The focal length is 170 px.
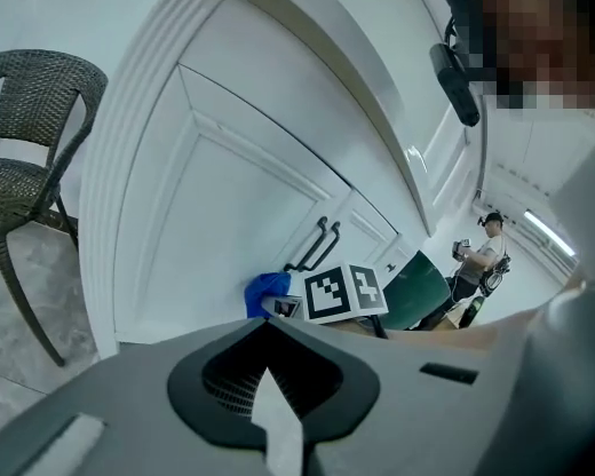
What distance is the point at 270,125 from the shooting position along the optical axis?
16.5 centimetres

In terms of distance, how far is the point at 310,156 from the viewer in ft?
0.698

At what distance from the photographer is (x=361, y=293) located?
0.180 metres

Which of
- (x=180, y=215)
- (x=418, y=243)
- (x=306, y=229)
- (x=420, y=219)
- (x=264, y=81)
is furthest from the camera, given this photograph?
(x=418, y=243)

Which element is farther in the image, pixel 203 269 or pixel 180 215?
pixel 203 269

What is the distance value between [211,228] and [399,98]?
315 mm

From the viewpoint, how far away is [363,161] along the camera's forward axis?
0.864ft

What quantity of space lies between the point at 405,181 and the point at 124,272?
549mm

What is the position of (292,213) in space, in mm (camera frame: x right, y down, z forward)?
(-7, -37, 258)

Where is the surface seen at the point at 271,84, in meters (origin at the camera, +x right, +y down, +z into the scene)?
(-0.021, -0.157, 0.138)

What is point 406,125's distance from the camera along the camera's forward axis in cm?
22.4

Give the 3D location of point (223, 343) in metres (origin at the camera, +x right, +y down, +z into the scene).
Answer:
(-0.033, 0.051, 0.070)

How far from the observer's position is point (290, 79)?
14.3cm

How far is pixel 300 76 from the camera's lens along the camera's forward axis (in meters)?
0.145

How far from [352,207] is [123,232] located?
0.357 meters

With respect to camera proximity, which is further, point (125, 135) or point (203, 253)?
point (203, 253)

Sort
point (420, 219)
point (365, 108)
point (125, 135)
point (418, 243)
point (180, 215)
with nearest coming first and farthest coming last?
point (125, 135) < point (180, 215) < point (365, 108) < point (420, 219) < point (418, 243)

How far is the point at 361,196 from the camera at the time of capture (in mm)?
311

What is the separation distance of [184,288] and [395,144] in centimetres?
41.7

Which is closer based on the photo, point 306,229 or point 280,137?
point 280,137

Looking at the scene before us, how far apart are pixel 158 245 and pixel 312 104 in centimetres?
25.7

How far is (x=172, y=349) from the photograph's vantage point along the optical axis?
0.058 metres

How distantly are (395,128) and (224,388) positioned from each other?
329mm
